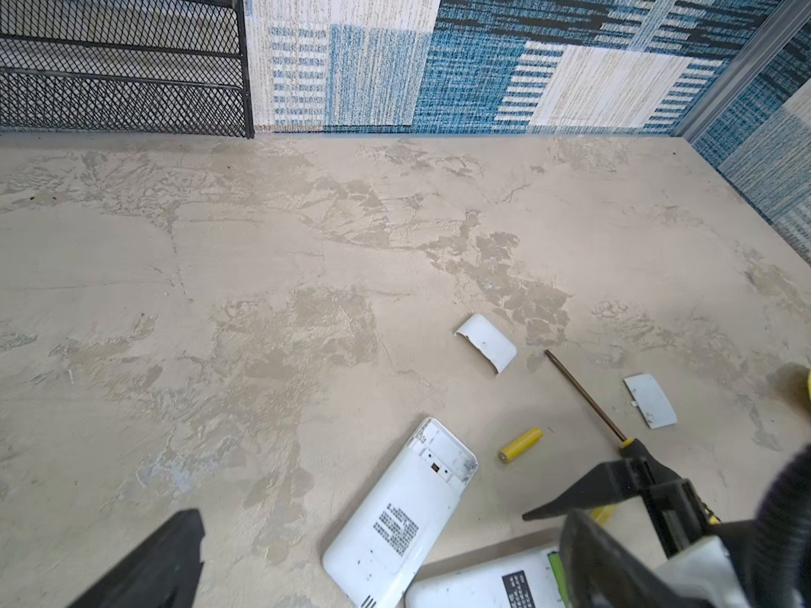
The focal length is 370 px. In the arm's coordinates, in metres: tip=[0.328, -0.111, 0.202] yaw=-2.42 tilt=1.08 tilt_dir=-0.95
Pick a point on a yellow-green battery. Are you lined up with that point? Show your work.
Yellow-green battery: at (533, 435)
Where the gripper would land if it went straight down: (326, 571)
Gap right in the image ≈ 0.169 m
Gap up in the image ≈ 0.090 m
Image right, in the arm's axes = (cos(yaw), sin(yaw)) = (cos(-2.42), sin(-2.42)) = (-0.751, -0.661)
Image up, in the arm's axes = (-sin(yaw), cos(yaw)) = (0.661, -0.751)
Move = gap right * image right + gap up * image up = 0.169 * (-0.751, -0.661) + 0.090 * (0.661, -0.751) = (-0.067, -0.179) m
Goal = tip + move = (0.328, -0.111) + (-0.067, -0.179) = (0.261, -0.290) m
Length of the move = sqrt((-0.067)^2 + (-0.179)^2) = 0.191 m
Lined up (within 0.02 m)? 0.191 >= 0.02, so no
